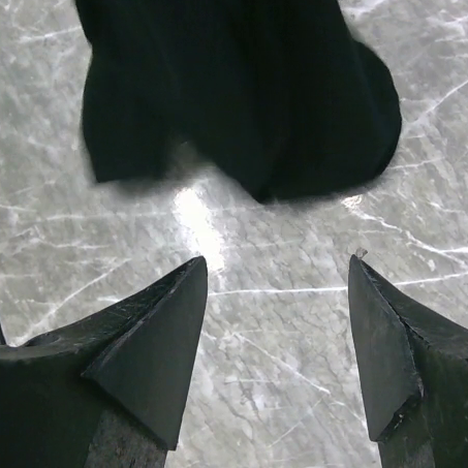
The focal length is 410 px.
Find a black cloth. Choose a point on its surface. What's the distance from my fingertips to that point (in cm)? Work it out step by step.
Where the fingertips would meet: at (275, 268), depth ≈ 14.9 cm
Black cloth: at (244, 64), depth ≈ 33.3 cm
Ahead = object depth - fingertip depth = 33.3 - 14.9 = 18.4 cm
Right of the fingertips ≈ -3.2 cm
Down from the fingertips ≈ -14.4 cm
Total distance = sqrt(ahead^2 + right^2 + down^2) = sqrt(18.4^2 + (-3.2)^2 + (-14.4)^2) = 23.6 cm
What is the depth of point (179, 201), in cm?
37.7
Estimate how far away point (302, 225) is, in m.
0.35
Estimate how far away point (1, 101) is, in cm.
42.6
